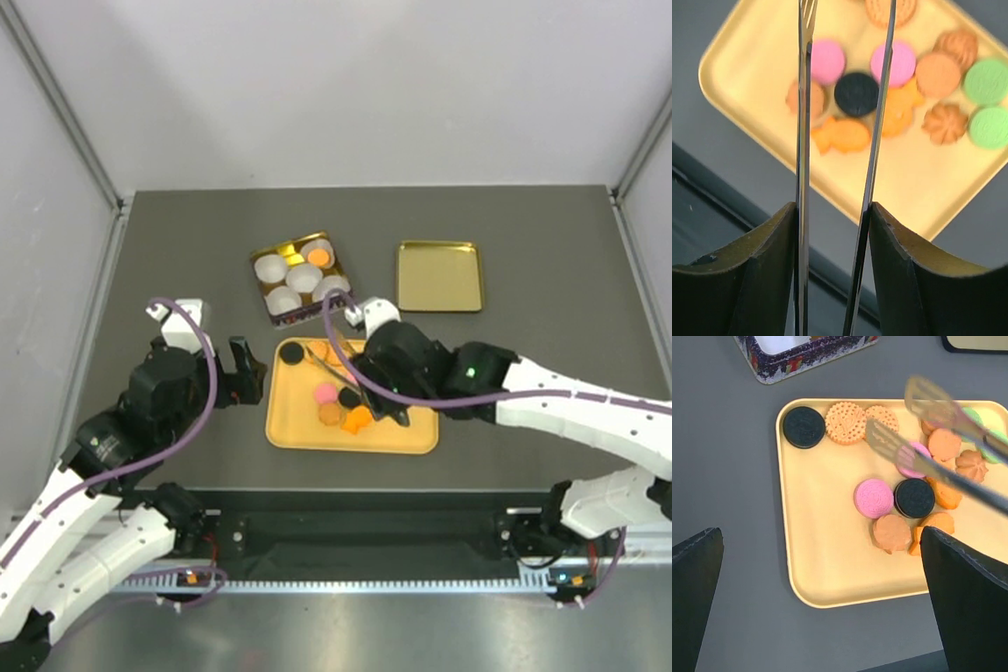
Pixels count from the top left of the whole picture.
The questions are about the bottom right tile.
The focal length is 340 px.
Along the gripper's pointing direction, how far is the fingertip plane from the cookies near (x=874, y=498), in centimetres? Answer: ~15.4 centimeters
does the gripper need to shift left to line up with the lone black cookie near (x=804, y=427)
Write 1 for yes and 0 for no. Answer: 1
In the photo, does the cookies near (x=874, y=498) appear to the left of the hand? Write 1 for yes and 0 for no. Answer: 0
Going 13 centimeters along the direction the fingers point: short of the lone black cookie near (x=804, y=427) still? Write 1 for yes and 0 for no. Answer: 1
